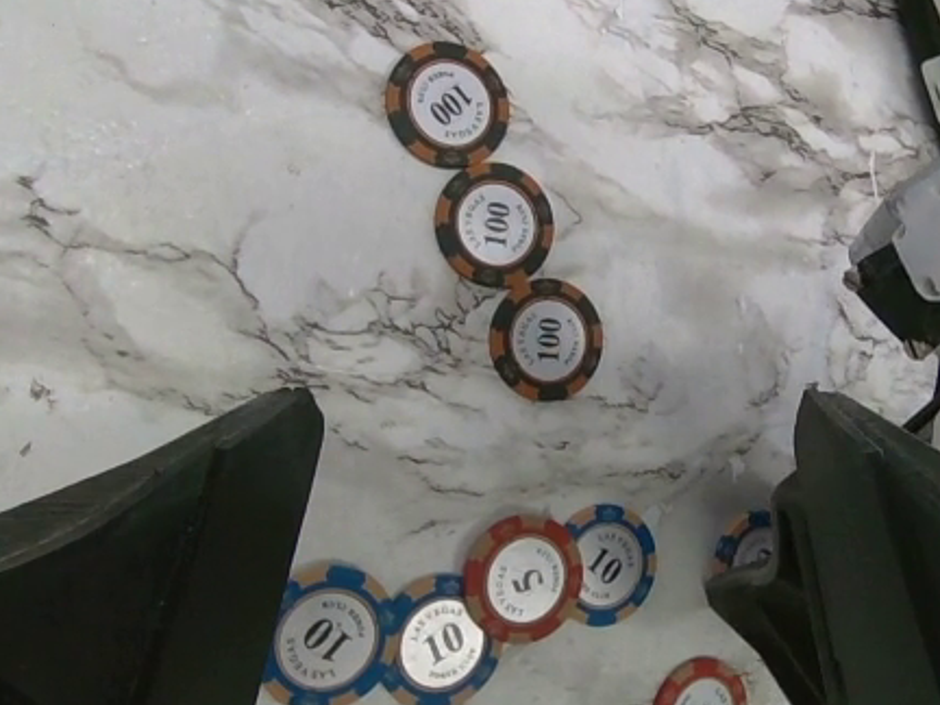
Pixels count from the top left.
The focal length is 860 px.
In the photo, the blue disc seen at 327,662 is found to the left of the gripper.
